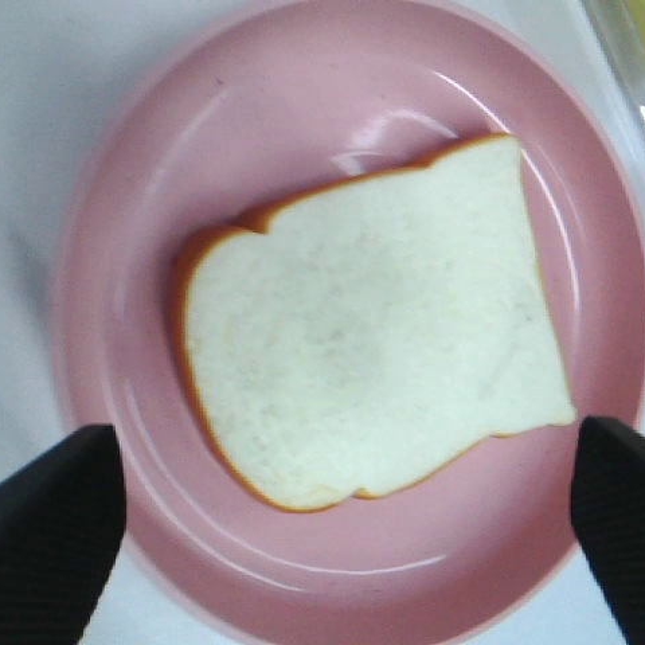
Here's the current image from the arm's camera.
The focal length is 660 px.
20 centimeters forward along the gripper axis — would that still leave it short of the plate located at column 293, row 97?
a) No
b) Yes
a)
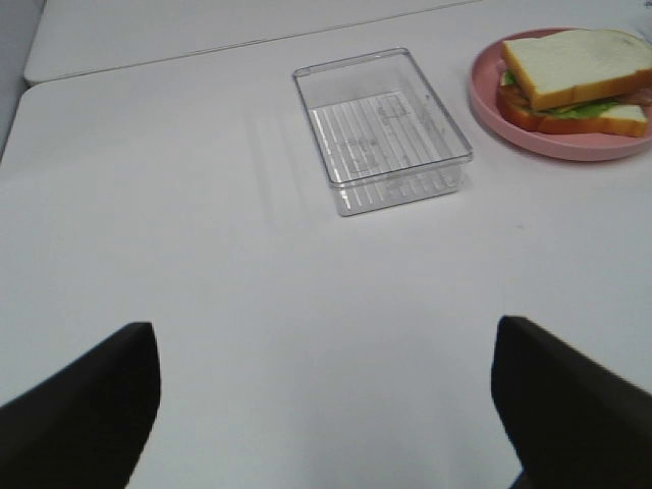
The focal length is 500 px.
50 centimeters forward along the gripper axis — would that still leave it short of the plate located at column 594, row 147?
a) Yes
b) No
b)
